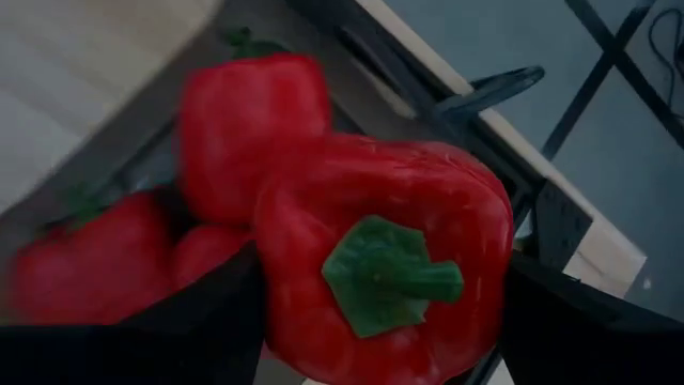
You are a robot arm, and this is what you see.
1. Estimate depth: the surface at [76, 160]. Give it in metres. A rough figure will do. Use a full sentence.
The surface at [76, 160] sits 0.19 metres from the camera.
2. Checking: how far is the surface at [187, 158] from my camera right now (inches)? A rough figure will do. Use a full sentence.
From the lens, the surface at [187, 158] is about 6 inches away.
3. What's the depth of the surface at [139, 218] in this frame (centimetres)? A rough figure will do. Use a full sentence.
The camera is separated from the surface at [139, 218] by 15 centimetres.
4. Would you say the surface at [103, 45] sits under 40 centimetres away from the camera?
Yes.
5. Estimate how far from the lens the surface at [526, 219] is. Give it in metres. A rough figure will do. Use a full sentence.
The distance from the camera to the surface at [526, 219] is 0.25 metres.
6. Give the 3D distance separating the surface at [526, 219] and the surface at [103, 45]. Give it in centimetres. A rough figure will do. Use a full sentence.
The actual distance between the surface at [526, 219] and the surface at [103, 45] is close to 29 centimetres.
